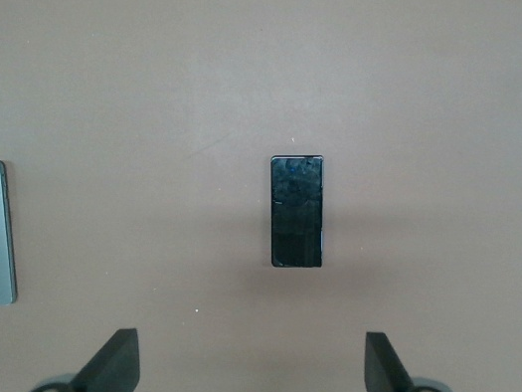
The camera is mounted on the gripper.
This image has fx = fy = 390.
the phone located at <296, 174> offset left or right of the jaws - right 3.6 centimeters
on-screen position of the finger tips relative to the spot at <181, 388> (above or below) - above
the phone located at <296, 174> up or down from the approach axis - up
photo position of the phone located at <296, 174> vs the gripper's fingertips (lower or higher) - higher
